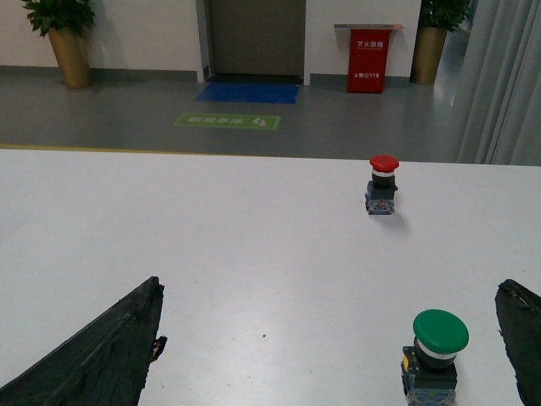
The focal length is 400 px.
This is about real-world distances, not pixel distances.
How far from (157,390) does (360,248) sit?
0.872 ft

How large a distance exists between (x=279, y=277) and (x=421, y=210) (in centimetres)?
23.5

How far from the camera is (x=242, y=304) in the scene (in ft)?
1.304

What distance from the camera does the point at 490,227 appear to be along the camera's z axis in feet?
1.645

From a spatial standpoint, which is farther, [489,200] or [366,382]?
[489,200]

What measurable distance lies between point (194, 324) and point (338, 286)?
15.0 cm

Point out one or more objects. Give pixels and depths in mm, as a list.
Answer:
- red button (381, 184): 510 mm
- green button (436, 357): 261 mm

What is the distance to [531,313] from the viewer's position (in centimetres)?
8.1

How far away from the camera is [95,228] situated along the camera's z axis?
20.49 inches

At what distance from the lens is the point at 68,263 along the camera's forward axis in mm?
462

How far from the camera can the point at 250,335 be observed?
36.2cm

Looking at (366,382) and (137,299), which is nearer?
(137,299)

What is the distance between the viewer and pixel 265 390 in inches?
12.39

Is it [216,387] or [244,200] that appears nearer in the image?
[216,387]

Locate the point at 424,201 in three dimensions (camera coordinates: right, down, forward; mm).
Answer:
(219, -2, 556)

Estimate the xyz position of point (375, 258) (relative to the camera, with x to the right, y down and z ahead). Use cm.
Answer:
(12.1, 6.4, 45.4)

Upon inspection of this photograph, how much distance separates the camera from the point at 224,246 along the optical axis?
481mm

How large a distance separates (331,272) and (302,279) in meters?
0.034
